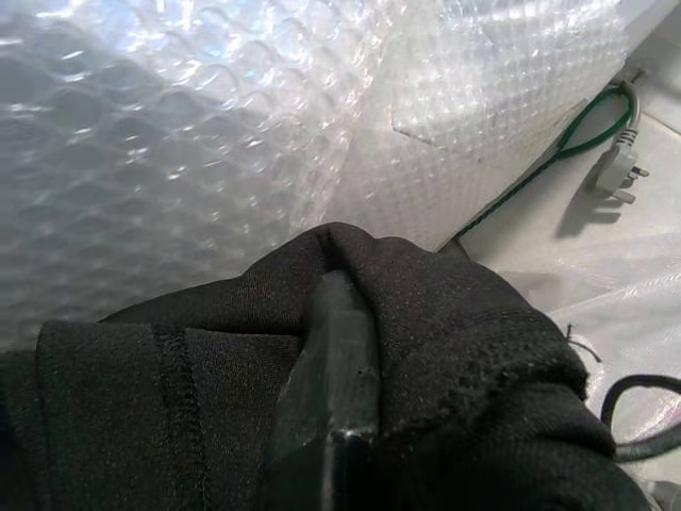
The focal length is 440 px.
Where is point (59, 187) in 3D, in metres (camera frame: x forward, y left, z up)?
(0.096, 0.063, 0.015)

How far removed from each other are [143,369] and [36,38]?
0.207 ft

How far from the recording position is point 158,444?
0.077 metres

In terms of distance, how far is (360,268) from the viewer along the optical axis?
9.5 centimetres

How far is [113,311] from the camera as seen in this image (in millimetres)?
131

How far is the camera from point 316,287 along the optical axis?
0.102m

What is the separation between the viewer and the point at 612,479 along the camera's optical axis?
0.185 ft

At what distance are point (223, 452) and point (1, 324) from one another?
81 mm

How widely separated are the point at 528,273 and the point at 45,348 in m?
0.431

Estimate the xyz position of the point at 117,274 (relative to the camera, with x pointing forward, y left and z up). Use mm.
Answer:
(121, 64, -5)

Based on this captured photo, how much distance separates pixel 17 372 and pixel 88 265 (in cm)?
4.4

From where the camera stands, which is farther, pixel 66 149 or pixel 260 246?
pixel 260 246

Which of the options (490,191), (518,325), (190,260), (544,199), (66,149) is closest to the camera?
(518,325)

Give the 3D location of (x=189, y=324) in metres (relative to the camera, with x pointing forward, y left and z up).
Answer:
(0.101, 0.036, -0.016)

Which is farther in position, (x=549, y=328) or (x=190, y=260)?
(x=190, y=260)

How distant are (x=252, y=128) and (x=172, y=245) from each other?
4.0cm

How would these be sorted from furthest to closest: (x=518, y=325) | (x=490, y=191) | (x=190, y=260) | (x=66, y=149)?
(x=490, y=191) > (x=190, y=260) > (x=66, y=149) > (x=518, y=325)

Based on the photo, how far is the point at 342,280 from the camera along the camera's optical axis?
0.322ft

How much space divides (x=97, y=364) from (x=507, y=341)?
0.072m

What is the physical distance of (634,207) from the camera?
36.7 centimetres

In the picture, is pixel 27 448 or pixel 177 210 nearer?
pixel 27 448

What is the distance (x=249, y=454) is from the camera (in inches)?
3.26

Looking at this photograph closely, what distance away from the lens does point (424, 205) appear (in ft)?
0.756
